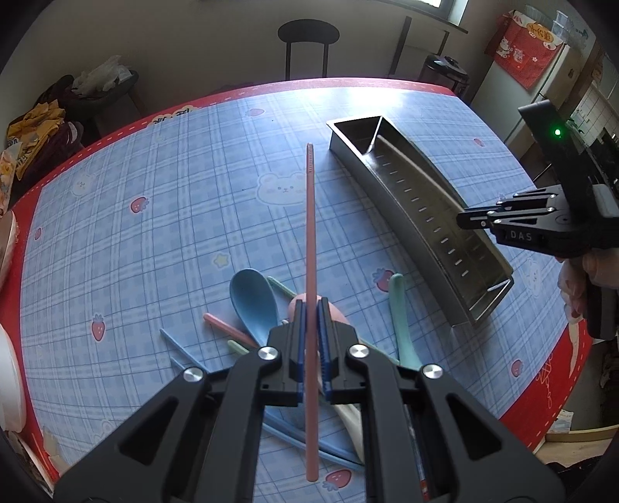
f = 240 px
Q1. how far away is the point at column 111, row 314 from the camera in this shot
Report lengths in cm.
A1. 18.5cm

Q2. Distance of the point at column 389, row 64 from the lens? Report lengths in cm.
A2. 104.5cm

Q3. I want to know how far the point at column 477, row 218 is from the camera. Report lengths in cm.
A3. 19.0cm

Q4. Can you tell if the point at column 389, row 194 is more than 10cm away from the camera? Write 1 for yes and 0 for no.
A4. 1

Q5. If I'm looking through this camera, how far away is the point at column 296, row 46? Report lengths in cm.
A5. 76.7cm

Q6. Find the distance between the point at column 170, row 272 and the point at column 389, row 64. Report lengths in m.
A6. 1.530m

